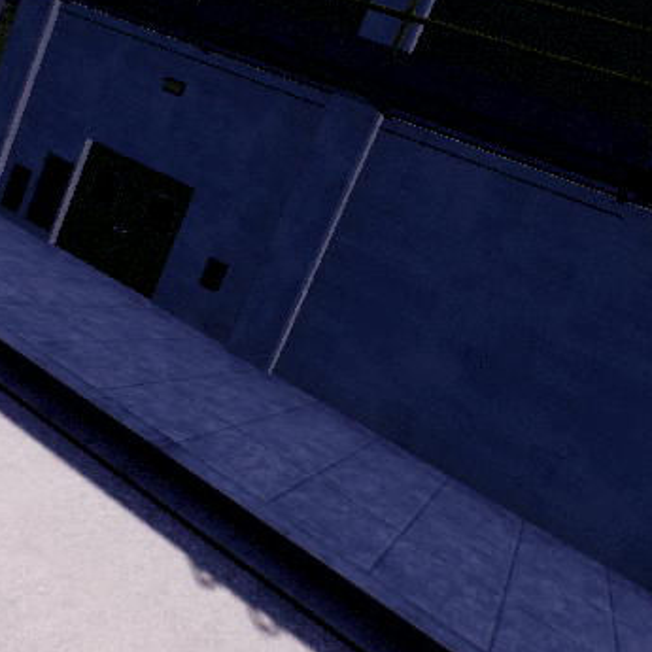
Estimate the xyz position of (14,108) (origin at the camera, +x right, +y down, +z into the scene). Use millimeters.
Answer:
(-6834, -4775, 13097)

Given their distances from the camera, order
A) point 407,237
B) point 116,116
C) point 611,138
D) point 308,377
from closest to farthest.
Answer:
1. point 611,138
2. point 407,237
3. point 308,377
4. point 116,116

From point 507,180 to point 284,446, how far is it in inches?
209

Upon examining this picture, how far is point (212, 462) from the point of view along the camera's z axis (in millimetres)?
6727

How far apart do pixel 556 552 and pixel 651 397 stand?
257 cm

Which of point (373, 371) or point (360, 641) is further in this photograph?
point (373, 371)

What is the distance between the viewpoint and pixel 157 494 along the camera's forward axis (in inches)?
237

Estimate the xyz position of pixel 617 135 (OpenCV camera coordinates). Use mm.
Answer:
(2960, -1948, 6100)

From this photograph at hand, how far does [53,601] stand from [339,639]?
2352mm

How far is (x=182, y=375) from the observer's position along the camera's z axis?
8890 millimetres

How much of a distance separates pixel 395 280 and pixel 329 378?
205cm

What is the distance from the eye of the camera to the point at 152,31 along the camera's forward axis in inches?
471

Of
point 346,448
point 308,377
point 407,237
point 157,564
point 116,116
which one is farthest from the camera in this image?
point 116,116

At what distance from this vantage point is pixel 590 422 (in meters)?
8.94

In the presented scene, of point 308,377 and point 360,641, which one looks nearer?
point 360,641

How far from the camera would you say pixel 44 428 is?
253 inches

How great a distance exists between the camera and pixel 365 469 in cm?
846

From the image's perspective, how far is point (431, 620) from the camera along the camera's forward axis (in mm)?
5587

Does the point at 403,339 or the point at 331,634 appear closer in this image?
the point at 331,634

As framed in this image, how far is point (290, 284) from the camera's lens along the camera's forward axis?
10.6 meters

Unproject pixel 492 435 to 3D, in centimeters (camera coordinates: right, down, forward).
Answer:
(259, 170, 948)

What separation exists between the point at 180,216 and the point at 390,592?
333 inches

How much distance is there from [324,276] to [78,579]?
22.3 ft
